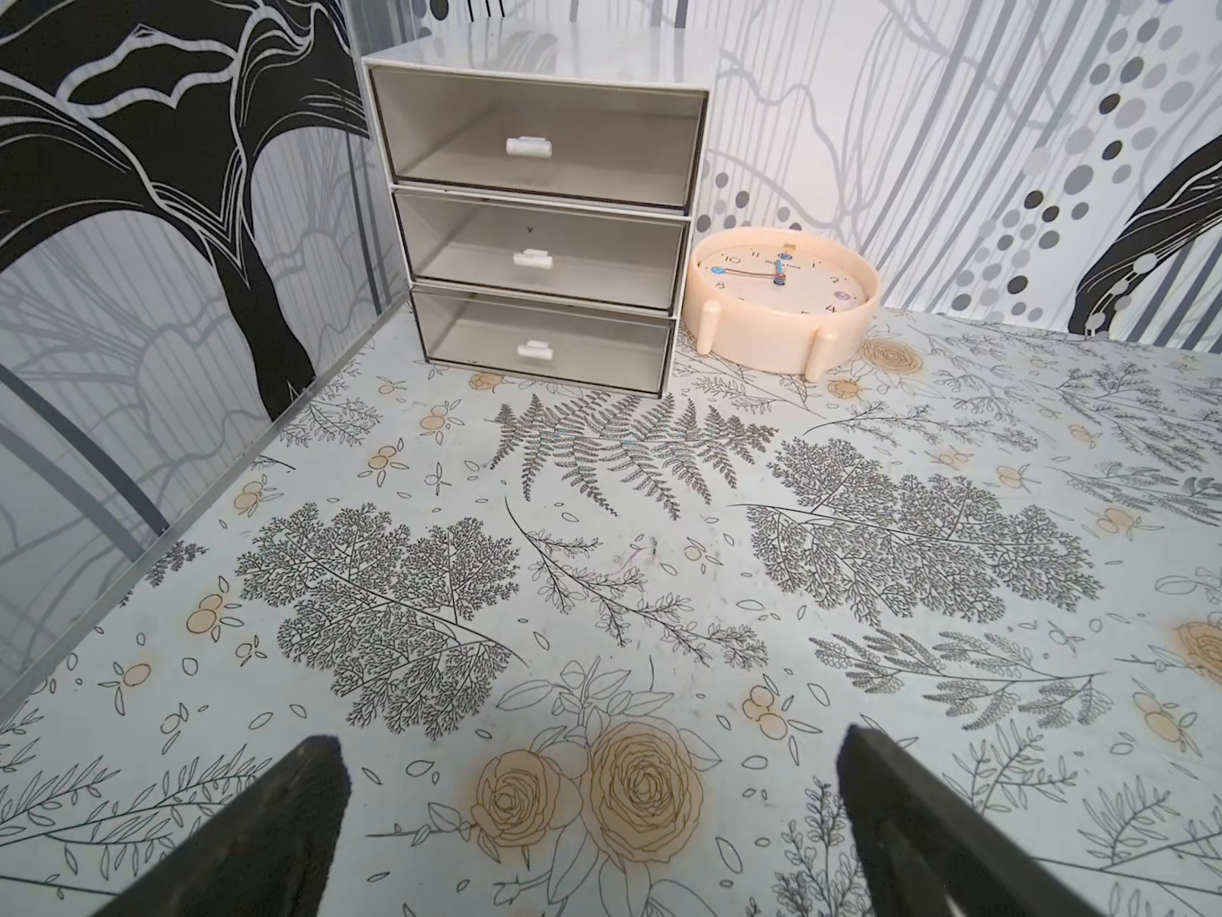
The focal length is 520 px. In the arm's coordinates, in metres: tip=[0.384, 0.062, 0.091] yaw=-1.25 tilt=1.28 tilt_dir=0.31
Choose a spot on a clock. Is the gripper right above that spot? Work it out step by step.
Clock: pixel (751, 265)
Going straight down, the gripper lands at: (575, 870)
Offset right in the image ≈ 0.122 m
Offset up in the image ≈ 0.326 m
Image right, in the arm's axes = (cos(yaw), sin(yaw)) = (cos(-1.25), sin(-1.25)) = (0.315, -0.949)
Image up, in the arm's axes = (-sin(yaw), cos(yaw)) = (0.949, 0.315)
Move = offset right · image right + offset up · image up = 0.122 · (0.315, -0.949) + 0.326 · (0.949, 0.315) = (0.348, -0.013) m
Goal = tip + move = (0.384, 0.062) + (0.348, -0.013) = (0.732, 0.049) m
Length of the move = √(0.348² + (-0.013)²) = 0.348 m
Lined up (within 0.02 m)? 0.348 ≥ 0.02, so no
